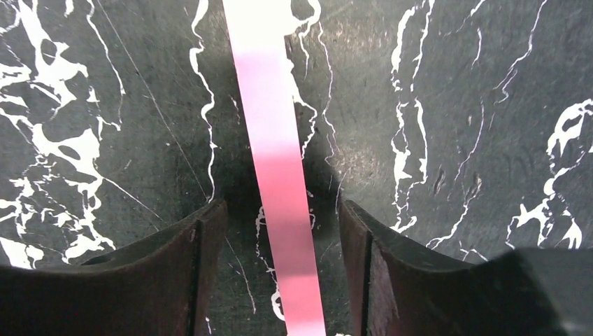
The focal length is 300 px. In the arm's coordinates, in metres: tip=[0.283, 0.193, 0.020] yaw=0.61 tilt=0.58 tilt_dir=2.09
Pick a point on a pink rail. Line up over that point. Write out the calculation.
Pink rail: at (276, 161)
Going straight down, the gripper lands at: (280, 202)
Offset right in the image ~ -0.002 m
Offset up in the image ~ 0.022 m
Image right, in the arm's axes = (cos(yaw), sin(yaw)) = (cos(0.61), sin(0.61)) = (0.820, 0.573)
Image up, in the arm's axes = (-sin(yaw), cos(yaw)) = (-0.573, 0.820)
Move = offset right * image right + offset up * image up = -0.002 * (0.820, 0.573) + 0.022 * (-0.573, 0.820) = (-0.014, 0.017) m
New position = tip + move = (0.283, 0.193) + (-0.014, 0.017) = (0.269, 0.210) m
Distance to move = sqrt((-0.014)**2 + 0.017**2) = 0.022 m
Lined up to begin with (within 0.02 m)? 0.022 >= 0.02, so no
